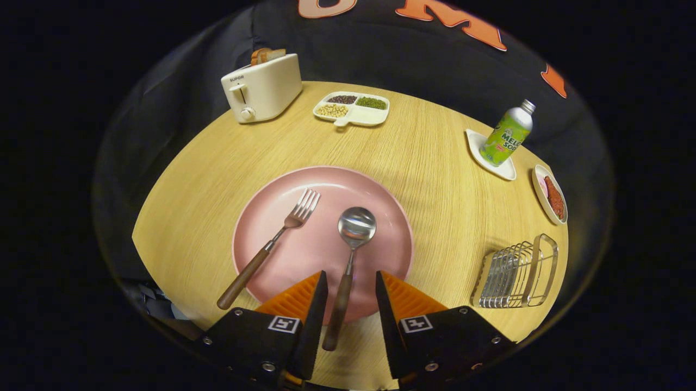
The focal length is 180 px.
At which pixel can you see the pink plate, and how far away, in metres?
[279,216], 0.217 metres

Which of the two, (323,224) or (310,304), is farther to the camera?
(323,224)

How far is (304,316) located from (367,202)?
0.17 meters

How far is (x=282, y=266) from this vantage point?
7.34 inches

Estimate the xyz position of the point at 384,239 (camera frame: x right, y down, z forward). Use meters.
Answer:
(0.038, 0.050, 0.204)

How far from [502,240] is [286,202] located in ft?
1.12

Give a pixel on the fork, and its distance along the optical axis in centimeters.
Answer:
[272, 245], 18.2 centimeters

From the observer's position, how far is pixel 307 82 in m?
0.47

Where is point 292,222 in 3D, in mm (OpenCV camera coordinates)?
(-72, 28, 208)

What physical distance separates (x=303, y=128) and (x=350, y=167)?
15.5 cm

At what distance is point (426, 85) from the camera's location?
0.44 m

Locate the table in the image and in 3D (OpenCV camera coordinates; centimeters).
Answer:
(435, 180), at (13.5, -4.2, 26.6)

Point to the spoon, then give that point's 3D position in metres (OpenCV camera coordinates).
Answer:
(348, 260), at (-0.004, 0.074, 0.187)

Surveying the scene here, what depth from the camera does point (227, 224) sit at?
0.22 meters

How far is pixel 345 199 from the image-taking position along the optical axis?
23.3 cm

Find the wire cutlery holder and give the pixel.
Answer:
(517,273)

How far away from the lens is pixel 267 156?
28.3 cm

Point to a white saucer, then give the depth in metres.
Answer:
(503,171), 0.277 metres

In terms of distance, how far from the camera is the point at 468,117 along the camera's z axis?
39.9 cm

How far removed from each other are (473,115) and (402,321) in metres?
0.70

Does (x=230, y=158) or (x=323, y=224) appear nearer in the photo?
(x=323, y=224)

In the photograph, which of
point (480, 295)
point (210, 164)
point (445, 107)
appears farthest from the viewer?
point (445, 107)

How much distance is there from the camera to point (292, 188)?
0.23m
